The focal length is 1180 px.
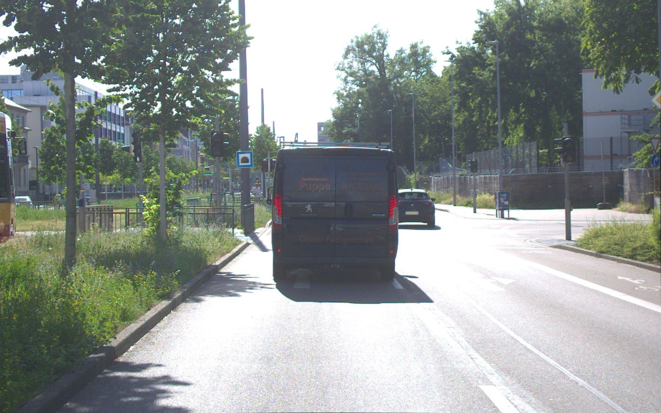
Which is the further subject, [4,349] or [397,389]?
[4,349]

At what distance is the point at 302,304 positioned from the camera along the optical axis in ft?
50.5

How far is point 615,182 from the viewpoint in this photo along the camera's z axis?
68.7m

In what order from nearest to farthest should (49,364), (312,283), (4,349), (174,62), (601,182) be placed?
(49,364), (4,349), (312,283), (174,62), (601,182)

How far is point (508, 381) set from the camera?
30.2ft

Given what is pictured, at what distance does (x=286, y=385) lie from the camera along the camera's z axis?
9.12m

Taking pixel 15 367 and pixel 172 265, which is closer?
pixel 15 367

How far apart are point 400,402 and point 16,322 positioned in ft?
12.7

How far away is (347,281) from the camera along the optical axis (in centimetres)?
1925

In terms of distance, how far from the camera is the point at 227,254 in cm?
2313

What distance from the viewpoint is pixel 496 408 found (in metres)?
8.24

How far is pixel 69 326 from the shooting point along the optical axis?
1003cm

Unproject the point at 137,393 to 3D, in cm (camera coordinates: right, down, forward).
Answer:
(-140, 139, 867)

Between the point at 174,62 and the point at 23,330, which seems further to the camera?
the point at 174,62

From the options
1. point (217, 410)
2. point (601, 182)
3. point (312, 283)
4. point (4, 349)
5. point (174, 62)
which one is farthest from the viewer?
point (601, 182)

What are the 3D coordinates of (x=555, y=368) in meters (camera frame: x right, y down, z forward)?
(1.94, 1.41, 10.05)

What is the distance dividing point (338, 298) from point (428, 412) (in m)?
8.27

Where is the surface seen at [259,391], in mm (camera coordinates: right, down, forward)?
(-524, 1422, 8916)

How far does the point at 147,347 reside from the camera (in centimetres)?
1114

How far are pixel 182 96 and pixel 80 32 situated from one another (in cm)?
955

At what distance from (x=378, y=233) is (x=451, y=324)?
5094 mm

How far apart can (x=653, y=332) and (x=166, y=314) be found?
5.32 m

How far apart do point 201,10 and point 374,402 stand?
18386 mm
